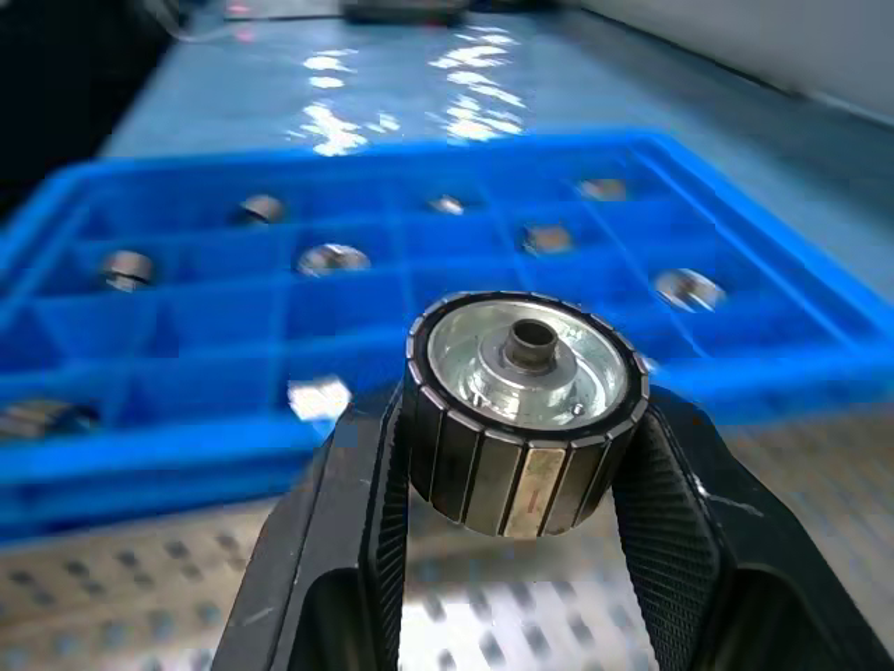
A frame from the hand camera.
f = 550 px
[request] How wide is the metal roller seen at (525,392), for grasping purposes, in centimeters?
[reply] Somewhere near 3.3 cm.
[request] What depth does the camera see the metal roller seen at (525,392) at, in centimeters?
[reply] Roughly 7.6 cm.
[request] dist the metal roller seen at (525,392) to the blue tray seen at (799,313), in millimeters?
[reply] They're about 205 mm apart.
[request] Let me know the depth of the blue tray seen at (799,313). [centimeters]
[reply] Roughly 22.7 cm from the viewpoint.
